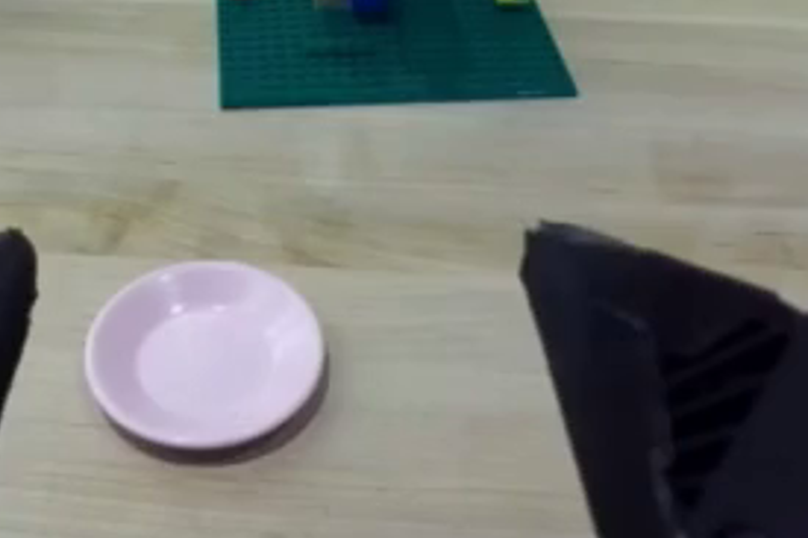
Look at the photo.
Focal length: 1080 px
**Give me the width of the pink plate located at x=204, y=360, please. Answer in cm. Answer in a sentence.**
The physical width of the pink plate located at x=204, y=360 comes out to 8 centimeters.

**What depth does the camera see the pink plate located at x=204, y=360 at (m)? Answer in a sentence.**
Along the camera's viewing axis, the pink plate located at x=204, y=360 is 0.36 meters out.

